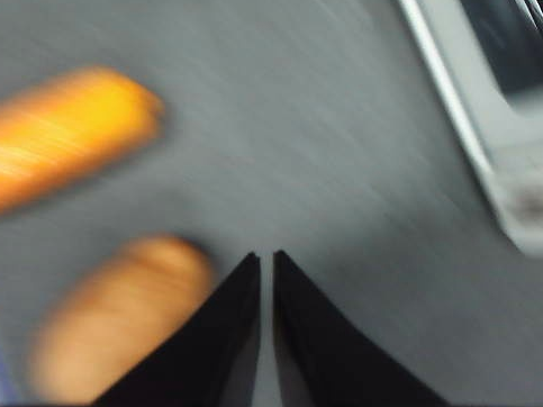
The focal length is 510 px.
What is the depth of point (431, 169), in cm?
37.3
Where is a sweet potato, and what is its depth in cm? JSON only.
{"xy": [119, 322], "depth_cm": 24.5}
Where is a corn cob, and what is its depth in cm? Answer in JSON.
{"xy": [30, 154], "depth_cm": 26.2}
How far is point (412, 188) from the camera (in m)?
0.36
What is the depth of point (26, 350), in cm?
27.6
